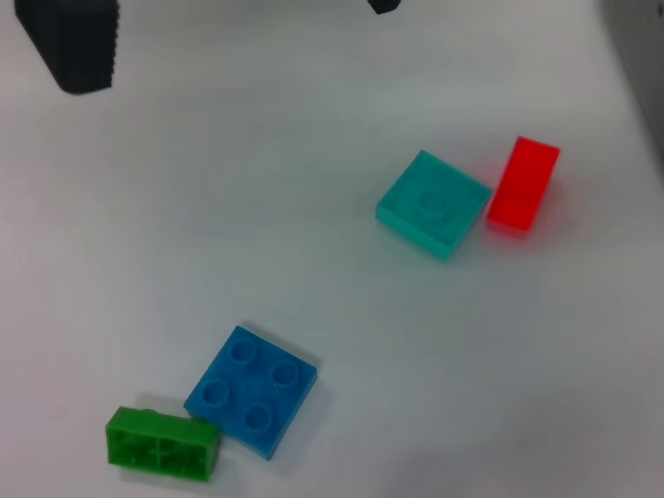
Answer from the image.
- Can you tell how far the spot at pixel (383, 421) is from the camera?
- 201 millimeters
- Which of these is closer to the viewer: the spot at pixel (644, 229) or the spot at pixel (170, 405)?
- the spot at pixel (170, 405)
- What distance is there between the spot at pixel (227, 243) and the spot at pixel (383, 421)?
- 85 millimeters
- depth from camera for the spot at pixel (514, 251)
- 230 millimeters
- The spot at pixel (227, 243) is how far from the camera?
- 230 millimeters
